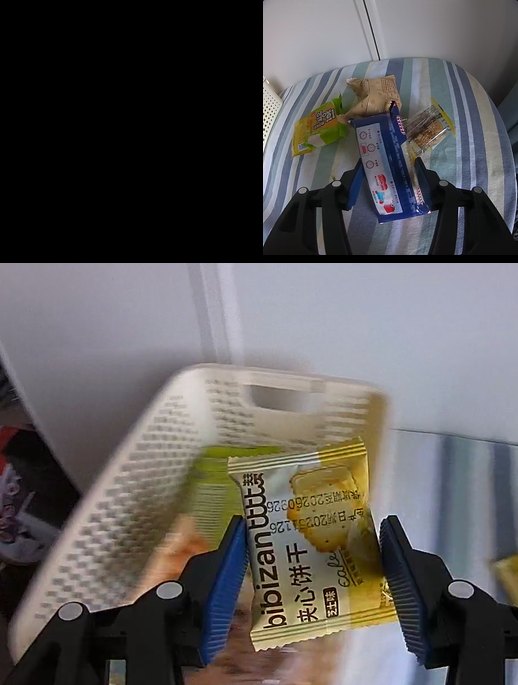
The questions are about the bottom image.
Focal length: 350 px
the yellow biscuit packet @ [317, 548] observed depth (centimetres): 10.8
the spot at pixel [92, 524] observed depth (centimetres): 22.3
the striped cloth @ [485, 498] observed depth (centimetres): 28.8
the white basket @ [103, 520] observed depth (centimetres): 23.3
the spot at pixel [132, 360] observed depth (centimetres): 38.5
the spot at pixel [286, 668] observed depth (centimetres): 17.8
